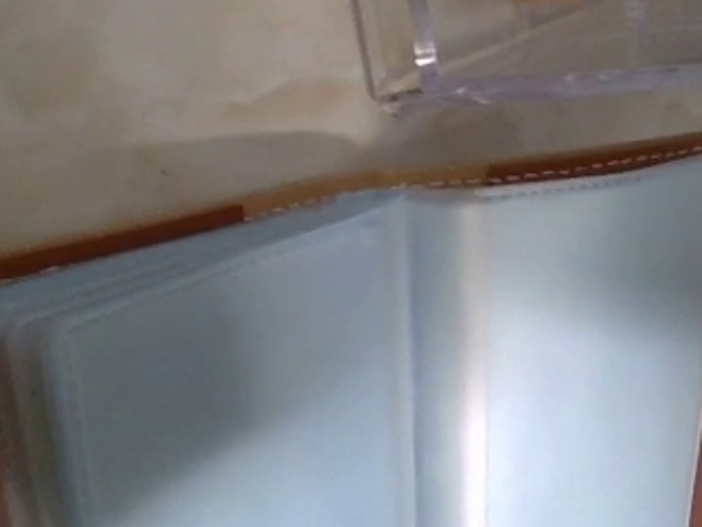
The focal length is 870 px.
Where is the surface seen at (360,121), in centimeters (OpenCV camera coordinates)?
(0.1, -2.2, 13.4)

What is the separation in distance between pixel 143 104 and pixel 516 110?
7.4 cm

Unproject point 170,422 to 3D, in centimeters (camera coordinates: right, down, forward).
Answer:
(-2.1, 1.8, 9.8)

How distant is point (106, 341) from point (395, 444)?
0.168 ft

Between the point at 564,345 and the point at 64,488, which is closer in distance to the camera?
the point at 64,488

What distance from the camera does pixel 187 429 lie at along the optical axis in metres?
0.099

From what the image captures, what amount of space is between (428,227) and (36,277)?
5.5 cm

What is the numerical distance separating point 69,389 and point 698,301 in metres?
0.111

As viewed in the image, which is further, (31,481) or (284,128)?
(284,128)

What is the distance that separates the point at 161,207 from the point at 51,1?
29 mm

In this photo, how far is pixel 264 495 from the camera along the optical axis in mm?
109

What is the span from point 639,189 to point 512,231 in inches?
0.98

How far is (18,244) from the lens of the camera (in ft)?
0.334

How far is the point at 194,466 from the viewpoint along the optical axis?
101 mm

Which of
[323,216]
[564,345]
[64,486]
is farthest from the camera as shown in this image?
[564,345]

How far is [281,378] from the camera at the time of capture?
0.355 feet

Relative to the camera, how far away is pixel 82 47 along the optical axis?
102mm

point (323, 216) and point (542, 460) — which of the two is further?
point (542, 460)

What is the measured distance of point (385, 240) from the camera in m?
0.118

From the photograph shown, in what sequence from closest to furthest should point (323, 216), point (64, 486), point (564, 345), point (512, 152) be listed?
point (64, 486) → point (323, 216) → point (564, 345) → point (512, 152)

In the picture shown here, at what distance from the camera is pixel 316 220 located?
0.373ft

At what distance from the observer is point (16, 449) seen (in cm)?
9.0

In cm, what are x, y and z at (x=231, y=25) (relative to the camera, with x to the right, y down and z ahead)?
(-1.6, -3.2, 11.6)
